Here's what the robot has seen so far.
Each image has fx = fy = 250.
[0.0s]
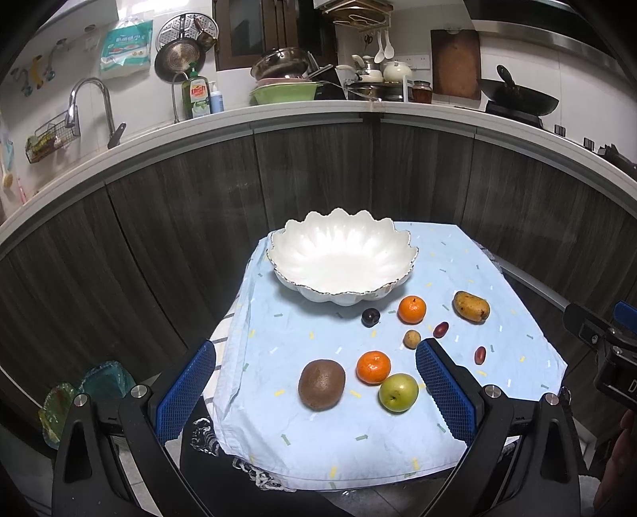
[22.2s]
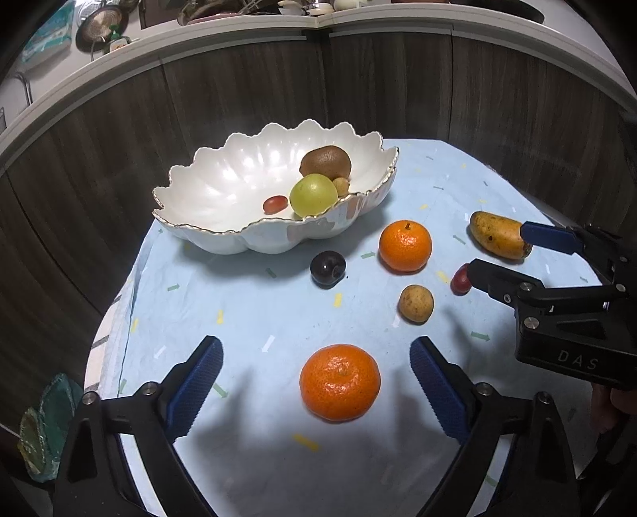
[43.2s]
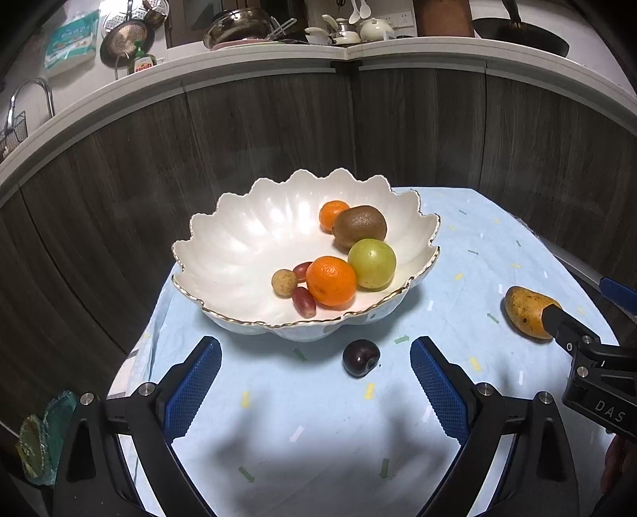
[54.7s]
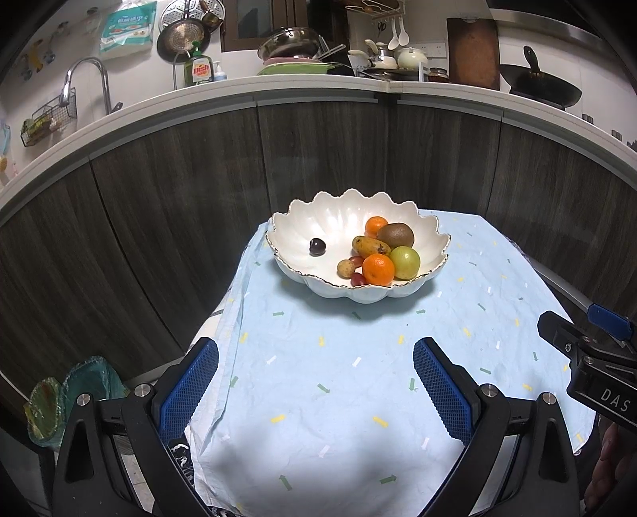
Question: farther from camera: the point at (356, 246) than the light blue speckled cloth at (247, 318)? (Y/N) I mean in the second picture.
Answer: Y

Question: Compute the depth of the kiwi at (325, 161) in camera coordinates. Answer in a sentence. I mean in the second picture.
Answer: The kiwi at (325, 161) sits 0.268 m from the camera.

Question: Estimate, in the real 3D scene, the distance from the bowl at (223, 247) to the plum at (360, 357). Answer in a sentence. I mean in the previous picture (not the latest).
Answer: The vector from the bowl at (223, 247) to the plum at (360, 357) has a length of 0.217 m.

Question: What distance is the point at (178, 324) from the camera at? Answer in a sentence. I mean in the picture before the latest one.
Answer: The scene depth at the point at (178, 324) is 0.234 m.

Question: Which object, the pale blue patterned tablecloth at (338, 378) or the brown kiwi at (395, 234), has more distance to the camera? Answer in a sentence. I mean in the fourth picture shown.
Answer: Looking at the pale blue patterned tablecloth at (338, 378) and the brown kiwi at (395, 234), the one further back is the brown kiwi.

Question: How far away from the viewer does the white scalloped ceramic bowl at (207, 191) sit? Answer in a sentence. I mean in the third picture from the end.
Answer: The picture puts the white scalloped ceramic bowl at (207, 191) at a depth of 0.304 m.

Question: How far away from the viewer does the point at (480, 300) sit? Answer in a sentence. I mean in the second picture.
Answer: From the lens, the point at (480, 300) is about 0.171 m away.

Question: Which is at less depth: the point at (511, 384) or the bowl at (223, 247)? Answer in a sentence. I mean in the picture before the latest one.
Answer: The point at (511, 384) and the bowl at (223, 247) differ in depth, and the closer of them is the point at (511, 384).

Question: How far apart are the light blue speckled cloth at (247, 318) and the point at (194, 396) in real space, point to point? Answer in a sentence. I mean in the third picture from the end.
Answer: The Euclidean distance from the light blue speckled cloth at (247, 318) to the point at (194, 396) measures 0.113 m.

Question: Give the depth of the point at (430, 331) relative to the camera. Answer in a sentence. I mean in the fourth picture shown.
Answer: The point at (430, 331) sits 0.281 m from the camera.

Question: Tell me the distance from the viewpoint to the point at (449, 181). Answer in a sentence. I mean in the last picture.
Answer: Measured from the camera, the point at (449, 181) is 0.595 m away.

